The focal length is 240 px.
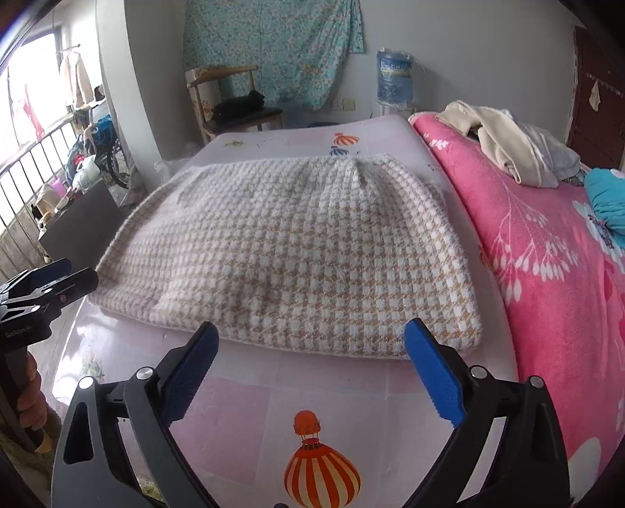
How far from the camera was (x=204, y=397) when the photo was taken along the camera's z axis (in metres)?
0.18

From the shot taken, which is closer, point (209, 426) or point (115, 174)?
point (209, 426)

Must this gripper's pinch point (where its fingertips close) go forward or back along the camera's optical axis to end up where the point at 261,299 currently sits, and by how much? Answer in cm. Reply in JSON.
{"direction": "forward", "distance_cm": 7.1}

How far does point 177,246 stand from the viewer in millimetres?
246

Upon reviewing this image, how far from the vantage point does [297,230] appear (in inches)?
8.91

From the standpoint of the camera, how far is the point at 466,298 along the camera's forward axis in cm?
17.0

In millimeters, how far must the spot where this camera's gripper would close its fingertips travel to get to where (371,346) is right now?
69

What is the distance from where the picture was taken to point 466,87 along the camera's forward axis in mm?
1216

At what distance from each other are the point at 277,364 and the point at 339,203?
17.3cm

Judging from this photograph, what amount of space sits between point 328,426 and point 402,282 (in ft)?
0.46

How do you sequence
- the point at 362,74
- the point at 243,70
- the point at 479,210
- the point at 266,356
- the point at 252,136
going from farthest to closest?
the point at 362,74 → the point at 243,70 → the point at 252,136 → the point at 479,210 → the point at 266,356

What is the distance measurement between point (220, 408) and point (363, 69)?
76.09 inches

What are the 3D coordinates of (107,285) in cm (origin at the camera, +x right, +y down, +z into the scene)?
(-28.2, 3.7, 24.5)

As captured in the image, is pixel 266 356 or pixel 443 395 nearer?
pixel 443 395

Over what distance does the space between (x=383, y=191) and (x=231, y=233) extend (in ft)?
0.59

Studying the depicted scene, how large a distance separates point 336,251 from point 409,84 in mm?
1641

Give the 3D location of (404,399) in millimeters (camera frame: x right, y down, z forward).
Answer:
(79, 118, 165)

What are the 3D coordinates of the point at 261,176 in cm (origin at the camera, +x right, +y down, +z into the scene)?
(-6.3, -10.8, 29.7)

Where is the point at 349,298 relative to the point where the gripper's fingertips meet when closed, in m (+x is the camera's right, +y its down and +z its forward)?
(0.033, -0.003, 0.073)

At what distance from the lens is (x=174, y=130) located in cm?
132.4

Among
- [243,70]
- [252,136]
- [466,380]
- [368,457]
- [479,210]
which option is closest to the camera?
[466,380]

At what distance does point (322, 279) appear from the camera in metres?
0.21

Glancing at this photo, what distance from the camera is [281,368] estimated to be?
196mm

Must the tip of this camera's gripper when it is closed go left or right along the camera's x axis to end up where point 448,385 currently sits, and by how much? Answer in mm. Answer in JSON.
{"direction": "right", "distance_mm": 47}

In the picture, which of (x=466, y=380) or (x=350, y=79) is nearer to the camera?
(x=466, y=380)

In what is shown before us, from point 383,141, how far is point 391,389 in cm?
47.9

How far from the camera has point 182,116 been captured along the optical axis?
1353 mm
